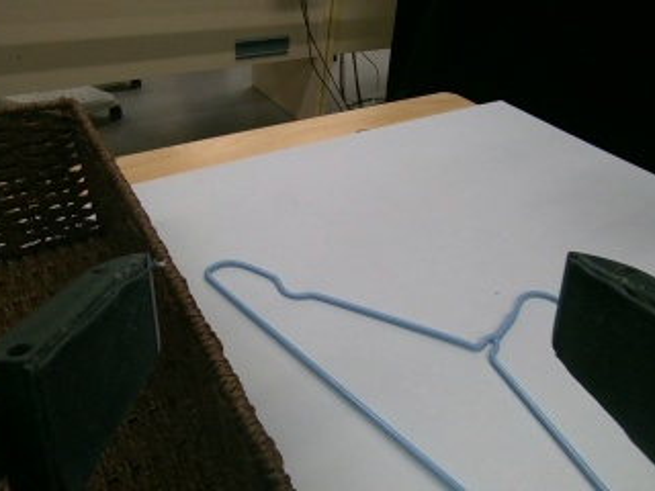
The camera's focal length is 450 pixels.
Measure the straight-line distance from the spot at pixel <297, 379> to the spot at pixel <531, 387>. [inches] 6.3in.
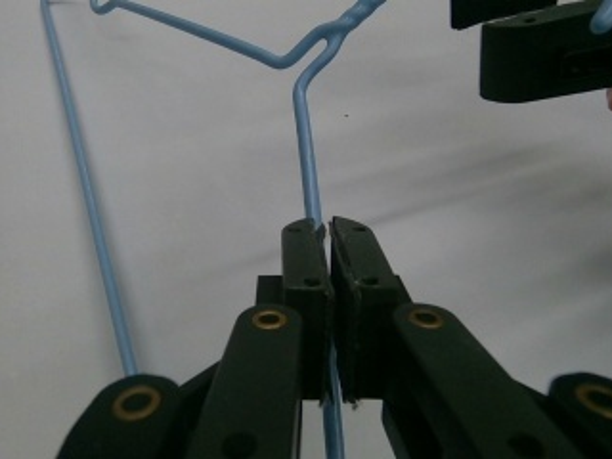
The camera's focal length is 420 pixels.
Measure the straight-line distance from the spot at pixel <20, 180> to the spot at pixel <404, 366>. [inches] 7.3in.
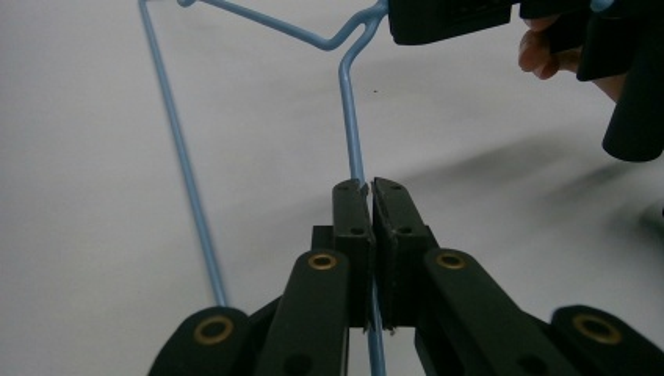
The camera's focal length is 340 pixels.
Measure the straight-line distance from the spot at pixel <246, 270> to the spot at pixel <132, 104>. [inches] 5.0in.
